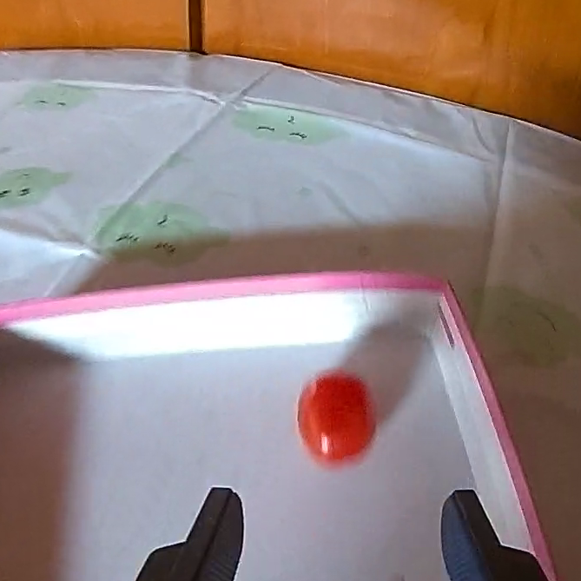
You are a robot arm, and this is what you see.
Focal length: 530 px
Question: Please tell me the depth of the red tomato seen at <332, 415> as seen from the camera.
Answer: About 16.8 cm

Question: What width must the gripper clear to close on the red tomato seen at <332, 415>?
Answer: About 2.4 cm

